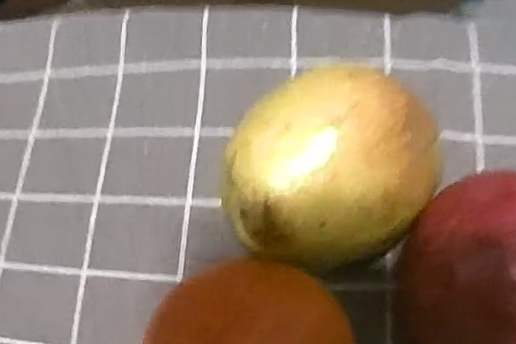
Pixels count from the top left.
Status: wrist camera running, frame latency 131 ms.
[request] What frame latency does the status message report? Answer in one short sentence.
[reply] The reported frame latency is 131 ms.
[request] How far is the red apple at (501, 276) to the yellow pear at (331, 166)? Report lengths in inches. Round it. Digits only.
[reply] 2
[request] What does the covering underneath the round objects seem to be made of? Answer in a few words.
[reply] Cloth or fabric
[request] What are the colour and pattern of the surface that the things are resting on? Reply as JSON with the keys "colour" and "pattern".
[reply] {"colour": "grey", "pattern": "white grid lines"}
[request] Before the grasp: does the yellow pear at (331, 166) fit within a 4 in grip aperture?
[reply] Yes
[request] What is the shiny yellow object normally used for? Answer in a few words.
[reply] Eating, as it looks like fruit
